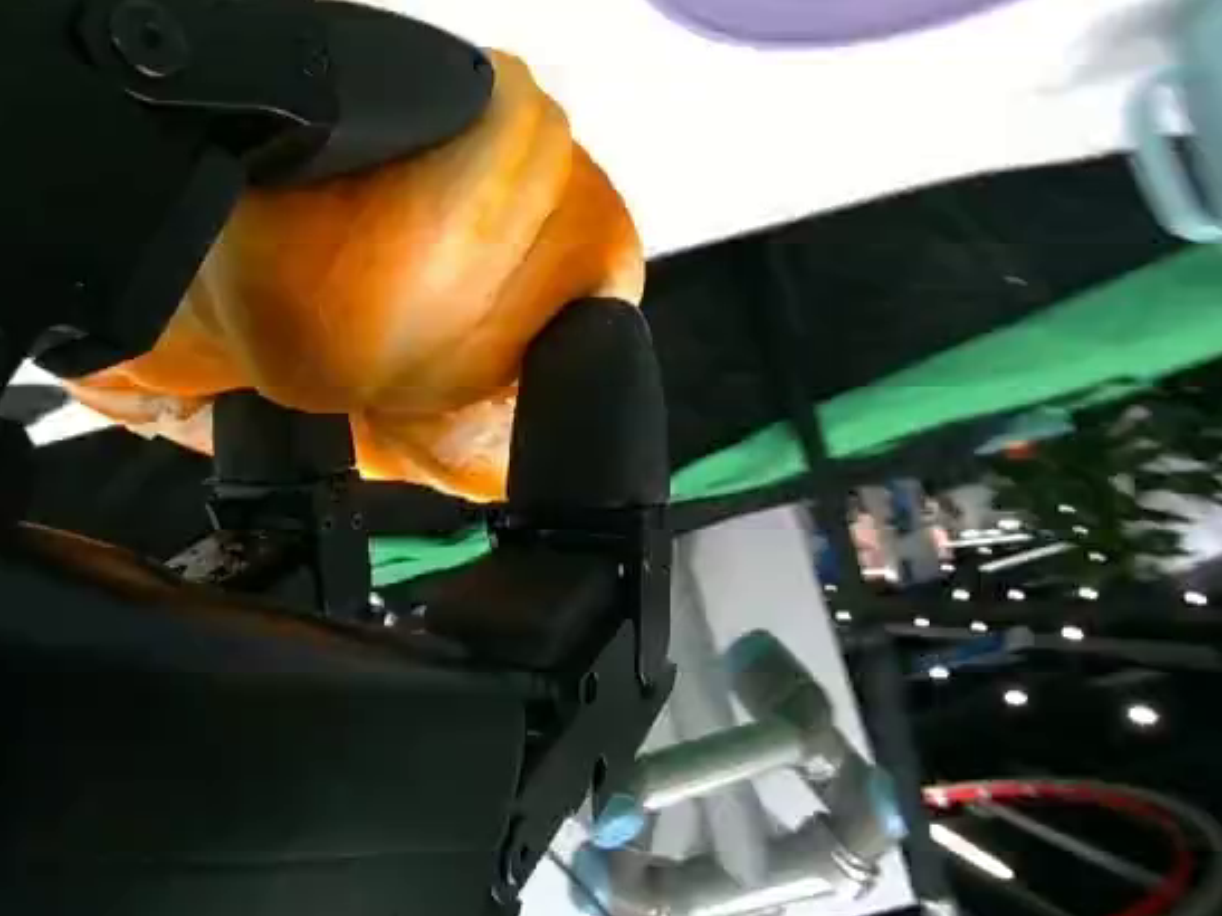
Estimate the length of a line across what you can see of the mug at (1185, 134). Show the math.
True size ≈ 8.5 cm
Endpoints: (1185, 12), (1185, 237)
Size in pixels = 237 − 12 = 225 px
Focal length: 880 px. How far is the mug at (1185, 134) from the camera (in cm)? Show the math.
Depth = focal length × true size / size in pixels = 880 × 8.5 / 225 = 33.2 cm
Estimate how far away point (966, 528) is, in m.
4.18
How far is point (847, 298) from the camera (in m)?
0.69
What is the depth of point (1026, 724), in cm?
440.7
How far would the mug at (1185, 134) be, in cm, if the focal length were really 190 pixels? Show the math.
Depth = focal length × true size / size in pixels = 190 × 8.5 / 225 = 7.2 cm
